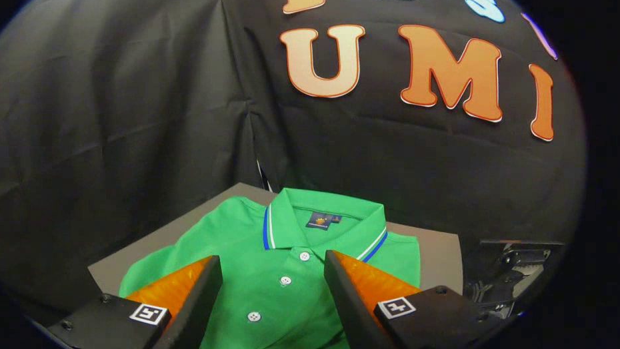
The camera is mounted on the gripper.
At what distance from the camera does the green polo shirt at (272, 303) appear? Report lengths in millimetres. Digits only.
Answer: 142
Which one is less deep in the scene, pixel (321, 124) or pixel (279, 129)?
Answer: pixel (321, 124)
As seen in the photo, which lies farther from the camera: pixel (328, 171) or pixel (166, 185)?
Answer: pixel (328, 171)
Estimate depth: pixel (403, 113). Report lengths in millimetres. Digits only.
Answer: 682
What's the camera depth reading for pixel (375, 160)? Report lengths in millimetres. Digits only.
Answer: 824
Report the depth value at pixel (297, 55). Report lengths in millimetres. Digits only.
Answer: 769
